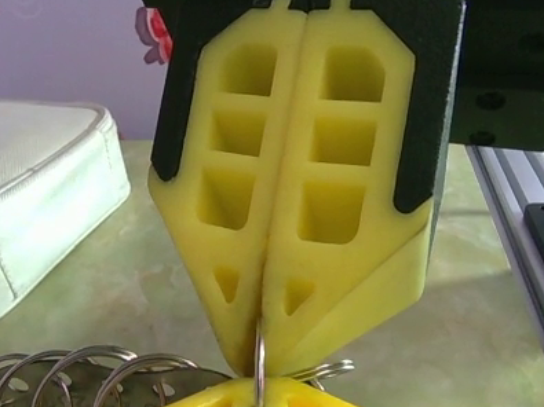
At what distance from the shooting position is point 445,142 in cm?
9.1

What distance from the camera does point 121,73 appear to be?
0.714 metres

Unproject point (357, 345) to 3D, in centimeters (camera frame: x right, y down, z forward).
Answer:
(5.8, 9.7, 36.9)

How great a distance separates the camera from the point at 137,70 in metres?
0.709

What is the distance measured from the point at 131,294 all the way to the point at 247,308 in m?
0.361

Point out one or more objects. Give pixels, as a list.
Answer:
- keyring [258, 374]

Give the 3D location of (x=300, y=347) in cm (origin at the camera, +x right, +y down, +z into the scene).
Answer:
(0.5, 2.4, 9.0)

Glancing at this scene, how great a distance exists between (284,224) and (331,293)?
0.014 m

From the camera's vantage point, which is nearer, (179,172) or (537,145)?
(179,172)

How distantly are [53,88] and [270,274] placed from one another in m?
0.736

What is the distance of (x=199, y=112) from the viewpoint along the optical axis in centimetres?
9.9

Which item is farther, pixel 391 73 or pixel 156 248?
pixel 156 248

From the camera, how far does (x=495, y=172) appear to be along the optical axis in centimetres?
56.2

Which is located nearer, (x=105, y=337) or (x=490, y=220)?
(x=105, y=337)

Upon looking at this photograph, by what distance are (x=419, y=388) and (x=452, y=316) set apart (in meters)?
0.072

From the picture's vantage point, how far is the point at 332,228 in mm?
97

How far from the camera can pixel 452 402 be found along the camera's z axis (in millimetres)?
326

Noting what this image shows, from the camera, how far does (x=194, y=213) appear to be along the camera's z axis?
0.096 meters
